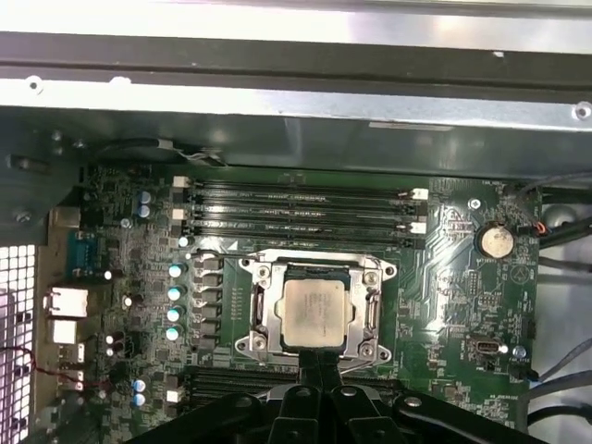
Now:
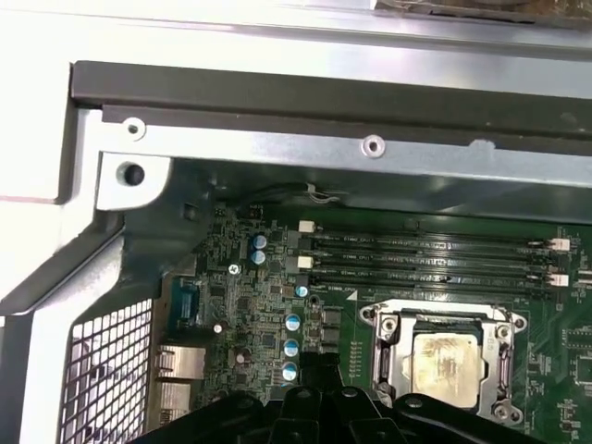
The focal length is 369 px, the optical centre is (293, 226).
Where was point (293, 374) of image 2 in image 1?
[176, 317]
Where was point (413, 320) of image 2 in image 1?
[284, 267]
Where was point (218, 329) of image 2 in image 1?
[108, 276]
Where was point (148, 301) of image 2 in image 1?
[29, 246]
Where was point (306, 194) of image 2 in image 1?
[174, 151]
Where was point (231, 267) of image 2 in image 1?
[123, 221]
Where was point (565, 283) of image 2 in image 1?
[422, 230]
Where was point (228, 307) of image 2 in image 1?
[122, 257]
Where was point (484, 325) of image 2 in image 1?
[351, 271]
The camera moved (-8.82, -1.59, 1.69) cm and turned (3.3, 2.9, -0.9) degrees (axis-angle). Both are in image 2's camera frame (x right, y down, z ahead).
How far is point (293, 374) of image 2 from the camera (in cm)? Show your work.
Same point in image 1: (176, 317)
Lens distortion: small
With the camera's turn undone = (176, 317) rotated by (-3.3, -2.9, 0.9) degrees = (151, 340)
Shift in x = 151 - 293 = -142 px
Pixels from centre = 151 - 293 = -142 px
Depth = (focal length · move right - pixels from centre · move ahead) / shift = (369 · (-8.82) - (-142) · 1.69) / (-142) = (-3254.58 - (-239.98)) / (-142) = -3014.6 / (-142) = 21.2 cm
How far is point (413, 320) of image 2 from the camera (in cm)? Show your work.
Same point in image 1: (284, 267)
Lens distortion: small
With the camera's turn undone = (284, 267) rotated by (-3.3, -2.9, 0.9) degrees = (264, 289)
Shift in x = 264 - 413 = -149 px
Pixels from centre = 264 - 293 = -29 px
Depth = (focal length · move right - pixels from centre · move ahead) / shift = (369 · (-8.82) - (-29) · 1.69) / (-149) = (-3254.58 - (-49.01)) / (-149) = -3205.57 / (-149) = 21.5 cm
